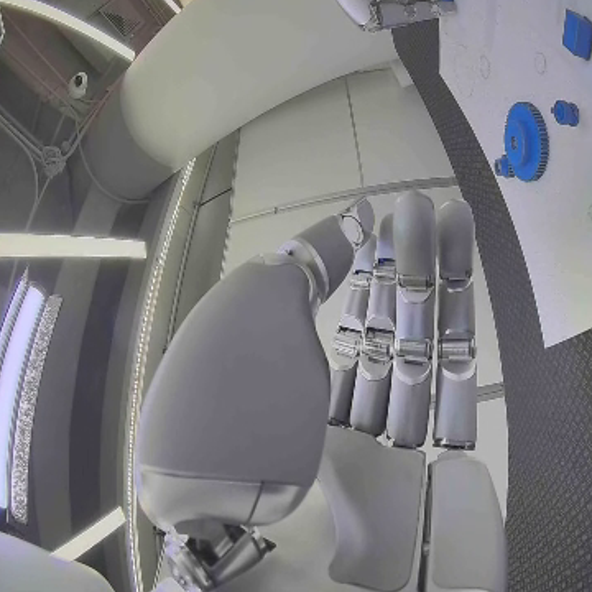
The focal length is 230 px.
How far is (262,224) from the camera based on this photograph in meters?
1.254

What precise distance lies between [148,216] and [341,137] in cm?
155.9

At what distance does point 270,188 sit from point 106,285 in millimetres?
1306

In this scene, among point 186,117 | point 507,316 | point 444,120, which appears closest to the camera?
point 507,316

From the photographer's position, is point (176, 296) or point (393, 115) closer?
point (393, 115)

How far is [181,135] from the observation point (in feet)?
4.408

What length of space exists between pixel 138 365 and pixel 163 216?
88.7 cm

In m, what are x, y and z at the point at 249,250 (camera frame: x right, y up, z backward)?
(-0.263, 0.202, -1.235)

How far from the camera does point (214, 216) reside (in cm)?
178.9

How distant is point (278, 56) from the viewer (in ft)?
3.351

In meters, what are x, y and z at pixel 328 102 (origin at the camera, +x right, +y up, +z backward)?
(0.206, 1.052, -1.303)

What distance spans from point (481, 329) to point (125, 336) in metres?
1.906

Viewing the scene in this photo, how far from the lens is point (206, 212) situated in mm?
1867

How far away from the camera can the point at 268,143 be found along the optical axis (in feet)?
4.614

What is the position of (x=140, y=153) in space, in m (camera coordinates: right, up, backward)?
(-1.175, 0.850, -1.337)

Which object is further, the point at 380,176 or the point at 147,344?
the point at 147,344

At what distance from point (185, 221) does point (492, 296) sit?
6.909 feet

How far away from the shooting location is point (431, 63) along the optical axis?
282 mm

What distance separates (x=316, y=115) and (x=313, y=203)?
22.89 inches

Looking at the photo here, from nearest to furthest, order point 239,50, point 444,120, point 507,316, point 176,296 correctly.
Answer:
point 507,316 → point 444,120 → point 239,50 → point 176,296

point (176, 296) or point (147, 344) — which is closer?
point (147, 344)

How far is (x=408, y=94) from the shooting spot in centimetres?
108.9

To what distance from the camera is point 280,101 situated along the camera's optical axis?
1.289 m
